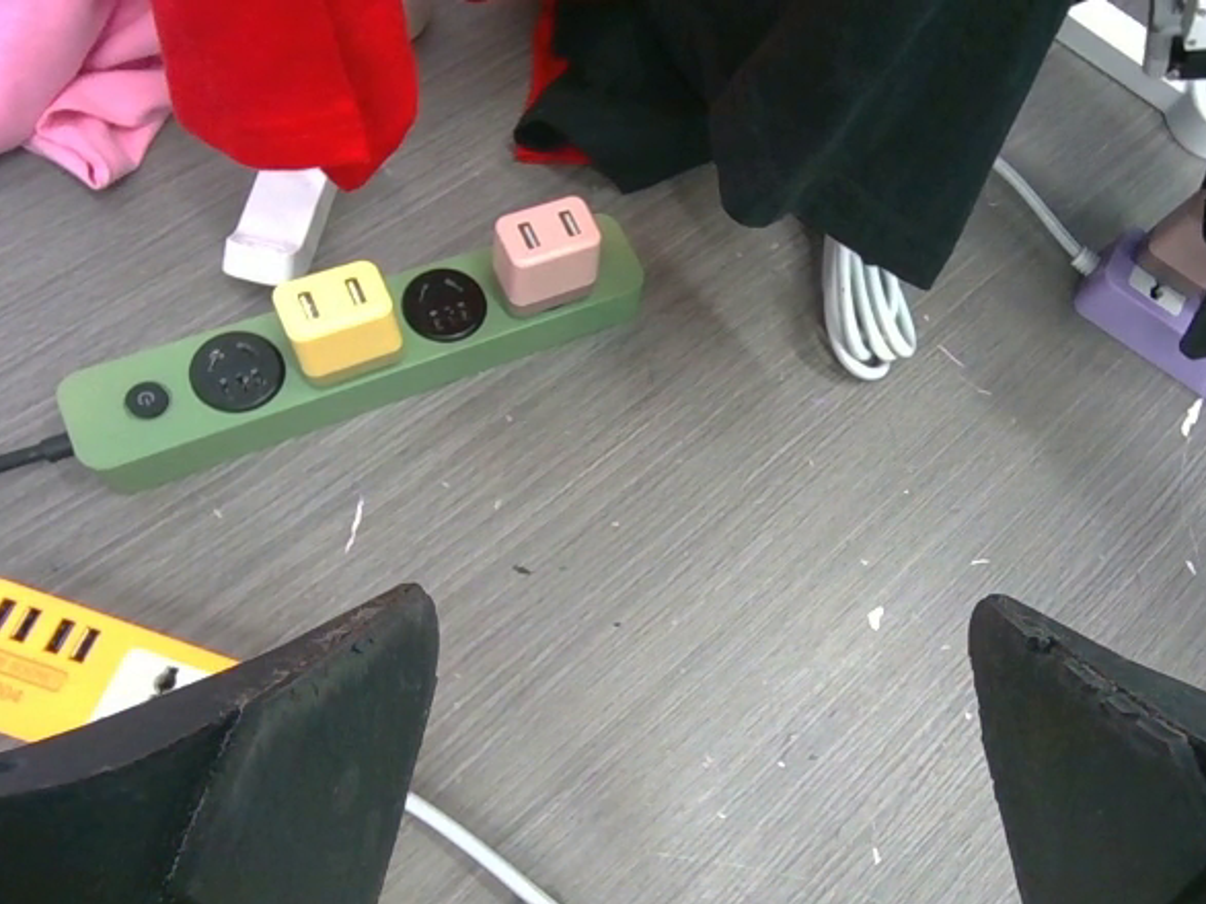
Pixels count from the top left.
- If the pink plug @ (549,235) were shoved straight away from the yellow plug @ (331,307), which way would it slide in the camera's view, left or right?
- right
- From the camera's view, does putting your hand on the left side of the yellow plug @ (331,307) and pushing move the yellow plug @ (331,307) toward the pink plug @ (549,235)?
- yes
